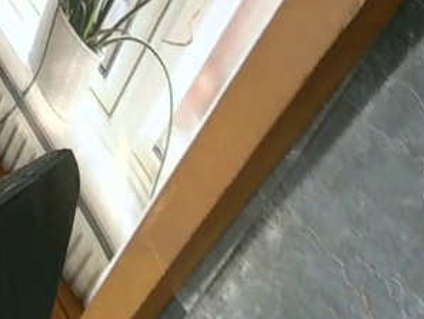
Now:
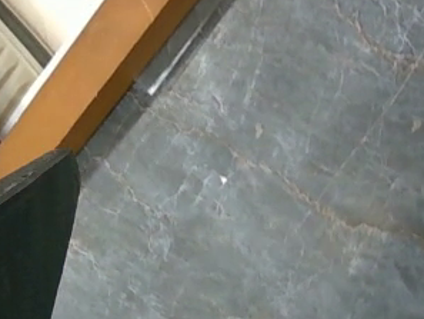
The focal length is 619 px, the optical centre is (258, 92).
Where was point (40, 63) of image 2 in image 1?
[106, 256]
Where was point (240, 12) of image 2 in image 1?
[259, 251]
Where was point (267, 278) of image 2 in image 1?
out of view
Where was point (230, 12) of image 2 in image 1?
[251, 249]
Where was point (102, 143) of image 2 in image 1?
out of view
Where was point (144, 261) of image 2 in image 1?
out of view
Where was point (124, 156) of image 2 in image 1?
out of view
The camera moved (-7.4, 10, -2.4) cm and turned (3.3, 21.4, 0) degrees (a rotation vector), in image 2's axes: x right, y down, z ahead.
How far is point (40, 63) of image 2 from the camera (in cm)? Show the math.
In image 1: (106, 256)
Lens distortion: small
With the camera's turn undone = (106, 256) rotated by (-3.3, -21.4, 0) degrees = (-185, 331)
Shift in y = 331 − 63 = 268 px
Pixels from centre = 331 − 92 = 239 px
Depth = (focal length × move down − pixels from centre × move ahead) ÷ shift = (619 × 10 − 239 × (-2.4)) ÷ 268 = (6190 − (-573.6)) ÷ 268 = 6763.6 ÷ 268 = 25.2 cm
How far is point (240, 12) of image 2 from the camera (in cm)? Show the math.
In image 1: (259, 251)
Lens distortion: small
With the camera's turn undone = (259, 251) rotated by (-3.3, -21.4, 0) degrees = (14, 303)
Shift in y = 303 − 12 = 291 px
Pixels from centre = 303 − 92 = 211 px
Depth = (focal length × move down − pixels from centre × move ahead) ÷ shift = (619 × 10 − 211 × (-2.4)) ÷ 291 = (6190 − (-506.4)) ÷ 291 = 6696.4 ÷ 291 = 23.0 cm
